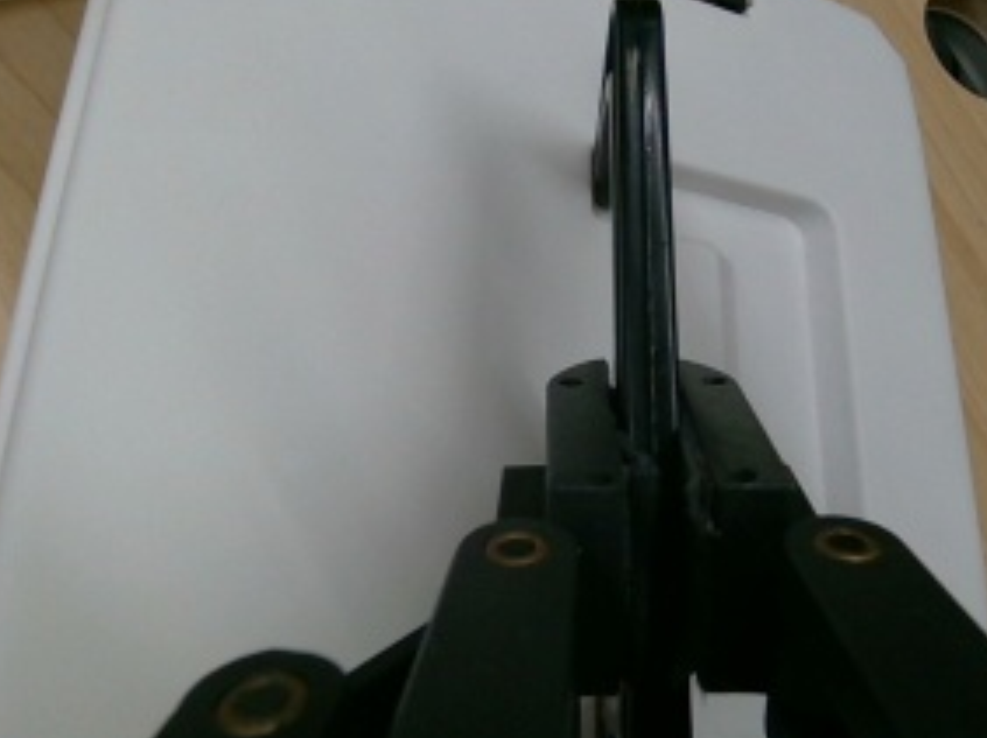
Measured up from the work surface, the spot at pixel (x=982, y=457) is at 0 centimetres.
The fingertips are 8 centimetres off the work surface.
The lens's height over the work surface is 18 centimetres.
